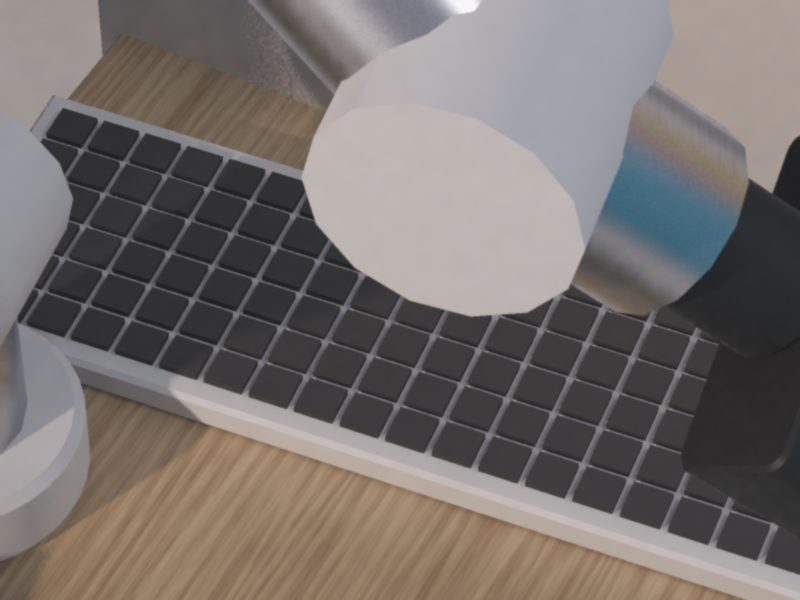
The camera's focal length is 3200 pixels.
- Give the depth of the spot at pixel (42, 498) relative to the camera. Give it in meters. Roughly is fine. Number only.
= 1.2
- From this vantage point, how far off is the keyboard located at (377, 372), in meters? Roughly is fine. Number only.
= 1.2
- The spot at pixel (302, 153) — depth, in meters? Roughly is fine. Number only.
= 1.3
- I'd like to know the distance between the spot at pixel (676, 24) and the keyboard located at (377, 372). Give it in meters. Roughly is fine. Number only.
= 0.2
- Where along the depth axis is the spot at pixel (676, 24), counting from the camera, in meters? Roughly is fine. Number only.
= 1.2
- Which sits further from the lens, the spot at pixel (415, 24) or the spot at pixel (158, 316)?
= spot at pixel (158, 316)
- Depth of the spot at pixel (710, 569) from the viewer, in meters? Roughly is fine. Number only.
= 1.2
